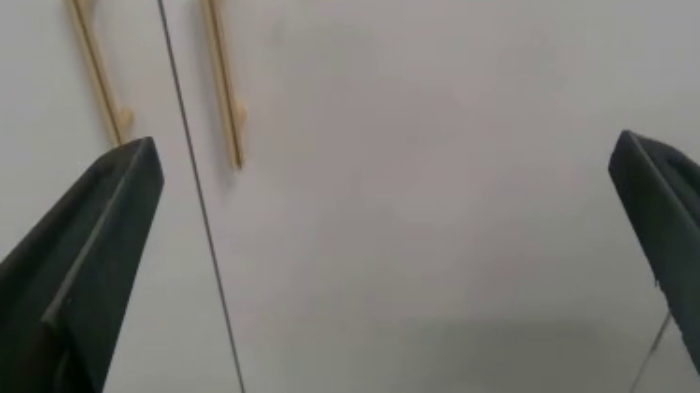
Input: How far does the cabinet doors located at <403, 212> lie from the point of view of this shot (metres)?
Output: 0.480
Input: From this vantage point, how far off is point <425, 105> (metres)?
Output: 0.413
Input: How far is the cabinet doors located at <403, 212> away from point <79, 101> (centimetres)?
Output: 25.2
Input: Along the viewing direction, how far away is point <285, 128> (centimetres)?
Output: 43.0
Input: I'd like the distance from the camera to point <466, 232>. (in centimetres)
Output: 49.3
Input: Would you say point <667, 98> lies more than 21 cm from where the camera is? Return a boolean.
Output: True
